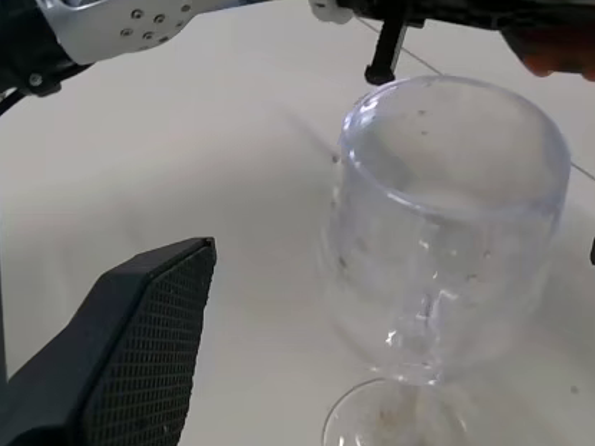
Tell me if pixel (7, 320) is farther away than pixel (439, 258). yes
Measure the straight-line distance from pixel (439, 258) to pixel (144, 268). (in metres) 0.084 m
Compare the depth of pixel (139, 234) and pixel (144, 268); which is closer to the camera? pixel (144, 268)
